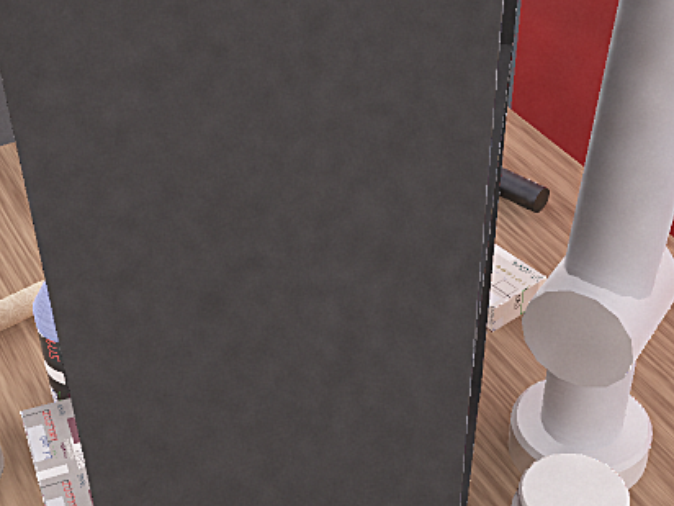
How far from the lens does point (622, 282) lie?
0.807 m

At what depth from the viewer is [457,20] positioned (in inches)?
16.66

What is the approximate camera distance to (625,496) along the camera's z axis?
0.730 meters

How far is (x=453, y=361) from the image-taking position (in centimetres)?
52.0

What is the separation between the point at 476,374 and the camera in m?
0.986

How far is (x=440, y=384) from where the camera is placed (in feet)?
1.738

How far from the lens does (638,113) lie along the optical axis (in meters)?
0.728

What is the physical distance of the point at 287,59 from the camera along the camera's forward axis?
0.444 m

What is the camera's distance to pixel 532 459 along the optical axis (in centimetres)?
91.2
